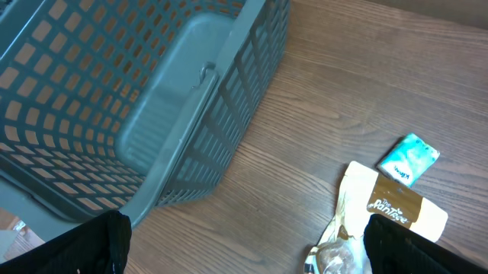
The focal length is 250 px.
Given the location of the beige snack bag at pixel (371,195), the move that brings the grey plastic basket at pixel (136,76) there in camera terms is 39.3 cm right, 20.1 cm down and 11.4 cm back.
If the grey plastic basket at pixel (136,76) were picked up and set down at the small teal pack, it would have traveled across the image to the right.
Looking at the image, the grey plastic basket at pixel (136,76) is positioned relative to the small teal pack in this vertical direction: up.
